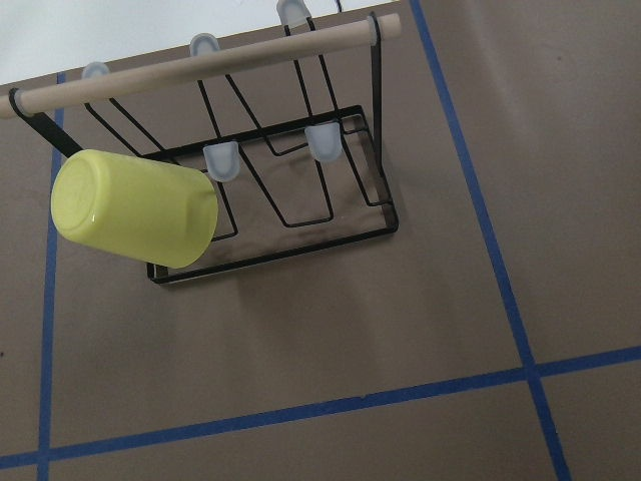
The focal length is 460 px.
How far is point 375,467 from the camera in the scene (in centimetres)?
35.5

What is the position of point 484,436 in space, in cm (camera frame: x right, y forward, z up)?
(12.5, 35.4, -14.8)

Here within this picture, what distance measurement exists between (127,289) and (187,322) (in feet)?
0.222

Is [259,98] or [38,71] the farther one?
[38,71]

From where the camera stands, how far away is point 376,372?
37.8cm

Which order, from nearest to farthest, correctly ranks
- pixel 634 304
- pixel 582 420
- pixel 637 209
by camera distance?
1. pixel 582 420
2. pixel 634 304
3. pixel 637 209

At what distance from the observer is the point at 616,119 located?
429mm

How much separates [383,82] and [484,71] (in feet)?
0.328

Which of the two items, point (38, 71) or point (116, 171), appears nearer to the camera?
point (116, 171)

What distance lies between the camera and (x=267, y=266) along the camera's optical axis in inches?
16.47

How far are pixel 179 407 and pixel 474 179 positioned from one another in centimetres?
32.4

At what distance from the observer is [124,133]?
48.6 centimetres

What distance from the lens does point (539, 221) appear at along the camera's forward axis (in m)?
0.404

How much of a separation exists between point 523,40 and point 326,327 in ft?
1.145

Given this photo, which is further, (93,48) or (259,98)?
(93,48)

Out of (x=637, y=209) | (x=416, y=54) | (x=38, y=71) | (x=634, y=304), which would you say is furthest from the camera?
(x=38, y=71)

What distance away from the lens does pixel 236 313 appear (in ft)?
1.335

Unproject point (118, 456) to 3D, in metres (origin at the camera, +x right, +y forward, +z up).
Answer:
(-0.165, 0.378, -0.175)

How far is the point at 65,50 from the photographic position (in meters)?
0.680

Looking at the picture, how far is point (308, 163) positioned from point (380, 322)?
0.165 meters

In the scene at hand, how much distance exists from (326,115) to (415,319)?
8.45 inches

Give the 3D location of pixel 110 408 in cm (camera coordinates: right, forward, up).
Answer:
(-17.7, 39.2, -14.0)

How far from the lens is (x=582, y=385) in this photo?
0.358 m
